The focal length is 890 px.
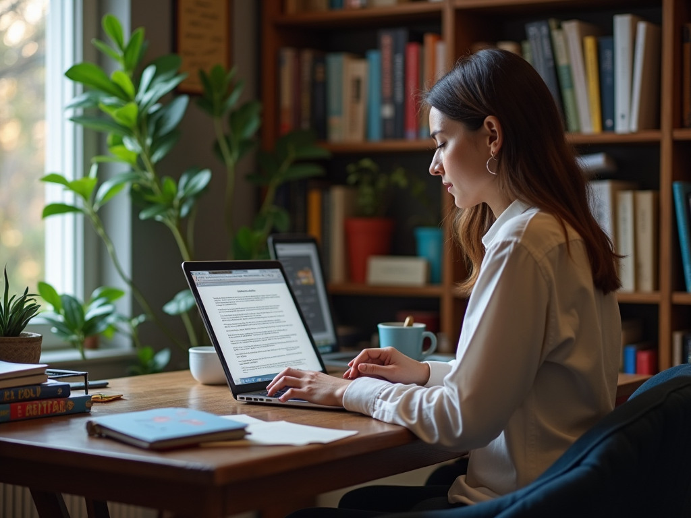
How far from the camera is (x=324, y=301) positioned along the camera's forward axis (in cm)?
224

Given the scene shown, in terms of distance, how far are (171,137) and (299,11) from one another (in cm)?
92

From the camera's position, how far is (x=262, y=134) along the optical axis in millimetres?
3148

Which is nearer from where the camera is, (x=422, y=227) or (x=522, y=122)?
(x=522, y=122)

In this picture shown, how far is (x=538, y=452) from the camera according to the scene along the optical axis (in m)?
1.37

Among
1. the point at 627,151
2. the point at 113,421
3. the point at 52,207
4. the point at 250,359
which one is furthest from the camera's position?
the point at 627,151

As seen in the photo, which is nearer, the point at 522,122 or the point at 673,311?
the point at 522,122

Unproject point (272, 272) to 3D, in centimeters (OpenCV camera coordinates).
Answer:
(-15, 3, 188)

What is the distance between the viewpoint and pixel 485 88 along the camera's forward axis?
148 centimetres

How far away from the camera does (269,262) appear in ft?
6.17

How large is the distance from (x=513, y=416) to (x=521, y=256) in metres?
0.26

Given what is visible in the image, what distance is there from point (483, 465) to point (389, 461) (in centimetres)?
16

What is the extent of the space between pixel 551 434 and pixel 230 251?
1710 mm

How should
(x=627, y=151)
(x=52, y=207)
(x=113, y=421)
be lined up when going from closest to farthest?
(x=113, y=421) < (x=52, y=207) < (x=627, y=151)

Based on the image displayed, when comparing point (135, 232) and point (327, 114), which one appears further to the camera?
point (327, 114)

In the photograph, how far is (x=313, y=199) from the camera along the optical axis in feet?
10.2

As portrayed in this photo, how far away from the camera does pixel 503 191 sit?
1512mm

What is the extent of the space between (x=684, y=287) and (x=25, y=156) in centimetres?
197

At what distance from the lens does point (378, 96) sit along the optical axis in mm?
3020

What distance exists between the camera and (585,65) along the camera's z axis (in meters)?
2.69

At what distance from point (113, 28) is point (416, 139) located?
40.7 inches

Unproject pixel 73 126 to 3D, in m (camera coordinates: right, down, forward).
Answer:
(-0.80, -0.39, 2.62)

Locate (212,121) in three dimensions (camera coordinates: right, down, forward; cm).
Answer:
(-44, -46, 294)
